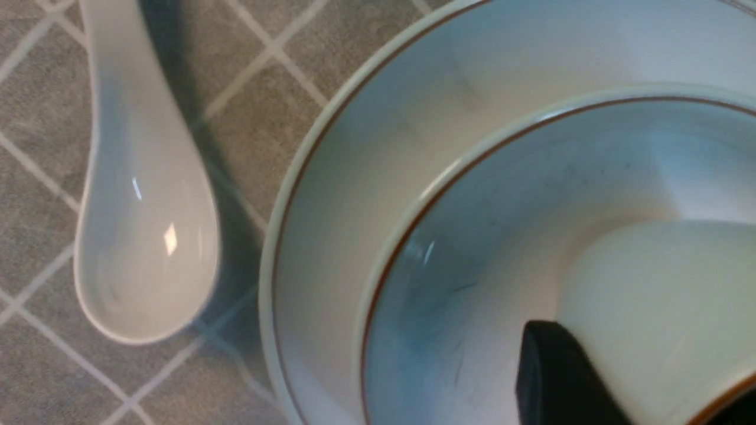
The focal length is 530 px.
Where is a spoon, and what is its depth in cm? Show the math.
Position in the image: (148, 235)
Edges: (144, 343), (152, 49)
Size in the image = sqrt((152 - 144)**2 + (343 - 49)**2) = 294 px
Real size ~ 8.5 cm
Distance from the camera = focal length * real size / size in the image = 530 * 8.5 / 294 = 15.3 cm
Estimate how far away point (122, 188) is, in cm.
15.6
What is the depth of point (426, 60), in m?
0.14
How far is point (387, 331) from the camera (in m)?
0.16
